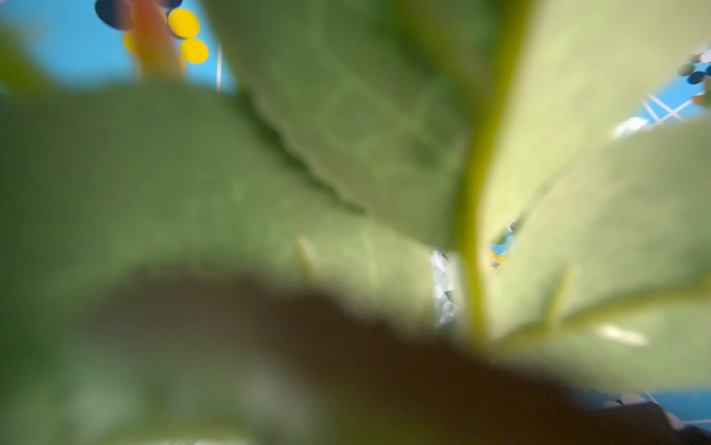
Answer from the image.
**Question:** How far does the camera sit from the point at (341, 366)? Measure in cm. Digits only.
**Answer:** 7.4

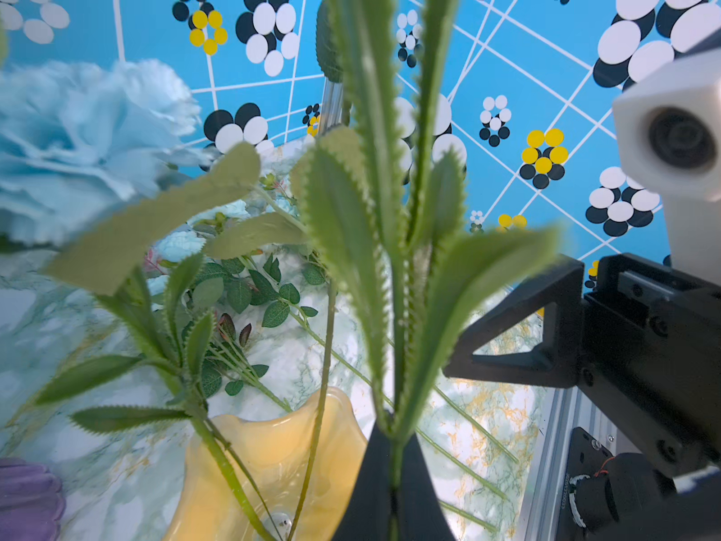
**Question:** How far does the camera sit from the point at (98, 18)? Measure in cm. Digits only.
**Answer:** 33.9

